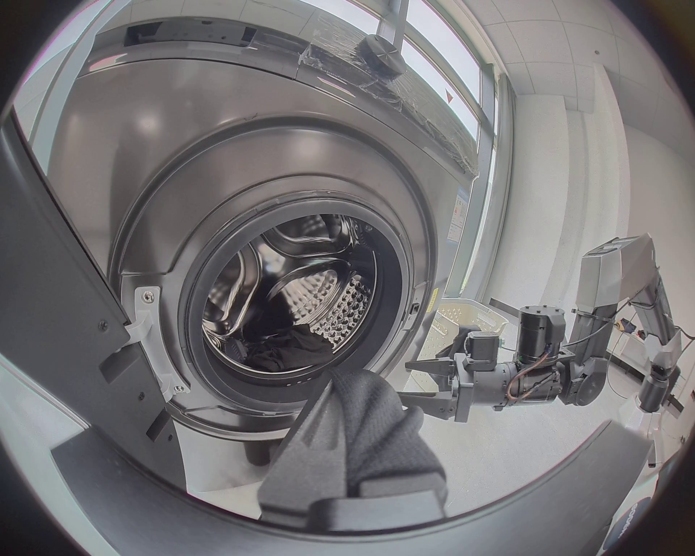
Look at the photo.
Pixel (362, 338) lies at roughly 14.5in from the camera.
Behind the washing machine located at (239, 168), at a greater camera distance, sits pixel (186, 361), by 0.8in.
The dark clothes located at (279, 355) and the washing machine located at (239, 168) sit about 12.3in from each other.
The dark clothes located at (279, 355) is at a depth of 12.9in.
